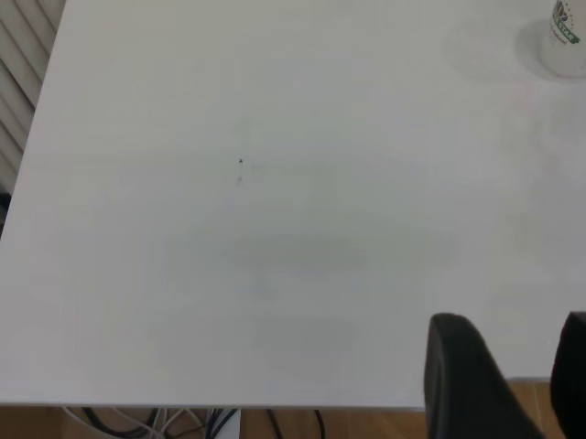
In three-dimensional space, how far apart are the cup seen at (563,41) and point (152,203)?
45.7 centimetres.
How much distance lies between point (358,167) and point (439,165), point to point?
8.2 centimetres.
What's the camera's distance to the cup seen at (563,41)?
59.3 centimetres.
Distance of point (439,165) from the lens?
56.9 centimetres.
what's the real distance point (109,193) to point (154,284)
11.2 centimetres.
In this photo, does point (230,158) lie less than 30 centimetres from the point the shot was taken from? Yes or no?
No.
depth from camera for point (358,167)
57.0 centimetres.
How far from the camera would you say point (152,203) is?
55.7 centimetres.
